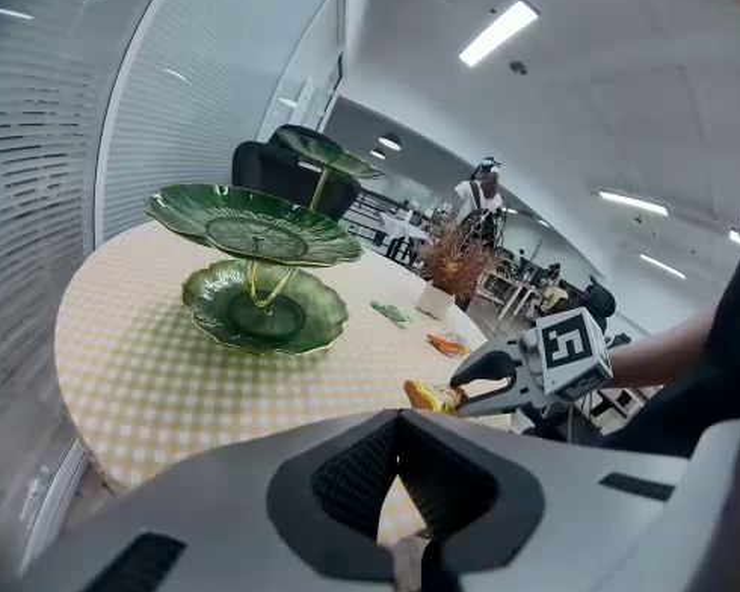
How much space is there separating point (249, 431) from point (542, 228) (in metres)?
5.61

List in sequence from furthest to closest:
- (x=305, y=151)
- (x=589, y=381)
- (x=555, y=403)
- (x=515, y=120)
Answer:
(x=515, y=120) > (x=305, y=151) > (x=555, y=403) > (x=589, y=381)

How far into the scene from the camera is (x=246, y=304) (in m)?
0.35

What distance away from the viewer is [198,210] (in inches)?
7.73

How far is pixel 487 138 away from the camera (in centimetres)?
302.1

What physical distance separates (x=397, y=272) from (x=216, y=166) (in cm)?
107.5

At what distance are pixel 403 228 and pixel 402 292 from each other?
7.503 feet

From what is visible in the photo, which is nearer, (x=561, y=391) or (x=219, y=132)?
(x=561, y=391)

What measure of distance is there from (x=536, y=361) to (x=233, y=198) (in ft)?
1.35

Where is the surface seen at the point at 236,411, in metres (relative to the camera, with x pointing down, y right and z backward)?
(0.122, -0.145, -0.214)

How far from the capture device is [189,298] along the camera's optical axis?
0.26 m

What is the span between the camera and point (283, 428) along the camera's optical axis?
0.22m

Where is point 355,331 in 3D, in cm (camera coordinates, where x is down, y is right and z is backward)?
(6.7, -2.8, -43.1)

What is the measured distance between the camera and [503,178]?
11.042 ft

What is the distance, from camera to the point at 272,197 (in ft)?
0.94

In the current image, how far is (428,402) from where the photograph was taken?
11.43 inches

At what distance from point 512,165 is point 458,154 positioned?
39.66 inches

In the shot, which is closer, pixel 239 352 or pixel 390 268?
pixel 239 352

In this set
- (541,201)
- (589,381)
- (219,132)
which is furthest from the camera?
(541,201)

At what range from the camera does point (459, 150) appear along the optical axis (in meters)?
3.21

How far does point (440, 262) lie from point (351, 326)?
0.946 feet

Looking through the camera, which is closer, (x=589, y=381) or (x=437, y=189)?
(x=589, y=381)

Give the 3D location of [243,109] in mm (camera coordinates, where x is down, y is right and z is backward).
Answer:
(-978, -688, -948)
